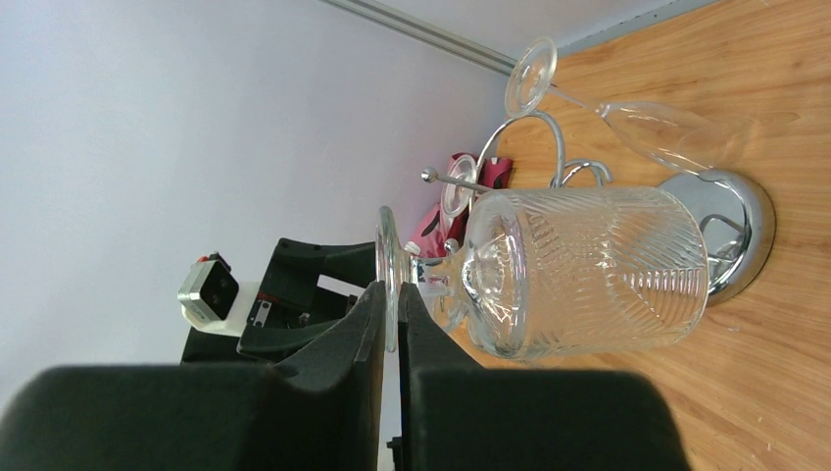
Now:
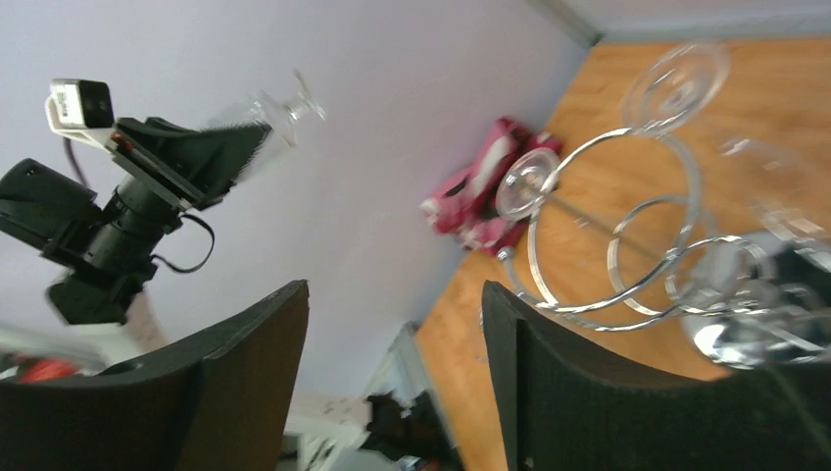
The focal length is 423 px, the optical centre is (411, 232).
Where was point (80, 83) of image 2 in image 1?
moved
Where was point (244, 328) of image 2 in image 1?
on the gripper
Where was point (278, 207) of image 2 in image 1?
hidden
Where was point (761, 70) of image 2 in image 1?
[640, 54]
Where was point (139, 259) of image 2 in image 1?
moved
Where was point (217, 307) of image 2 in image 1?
hidden
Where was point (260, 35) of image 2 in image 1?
[229, 136]
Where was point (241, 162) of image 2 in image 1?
moved
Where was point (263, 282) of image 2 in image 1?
hidden
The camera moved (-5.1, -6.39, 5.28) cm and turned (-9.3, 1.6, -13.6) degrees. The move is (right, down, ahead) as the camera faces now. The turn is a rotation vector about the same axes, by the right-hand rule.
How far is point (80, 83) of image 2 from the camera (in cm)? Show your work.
In image 1: it moved, so can't triangulate
Depth by eye ≈ 36.6 cm
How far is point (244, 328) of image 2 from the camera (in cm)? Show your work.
In image 1: it moves with the camera, so can't triangulate
Depth by eye ≈ 9.7 cm
